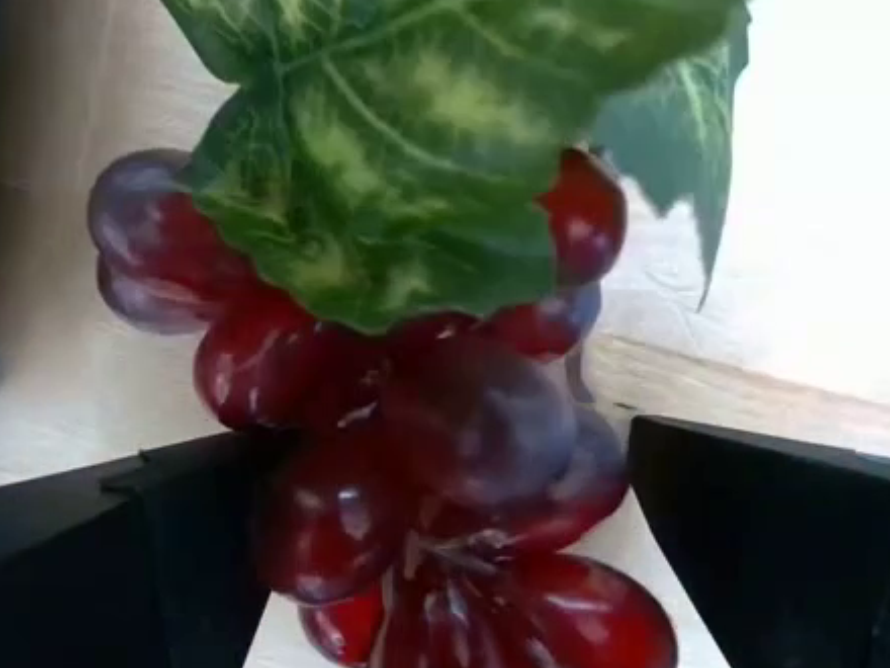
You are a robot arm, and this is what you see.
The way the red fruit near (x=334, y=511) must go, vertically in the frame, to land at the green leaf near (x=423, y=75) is up.
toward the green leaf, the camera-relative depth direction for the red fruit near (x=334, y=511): closer
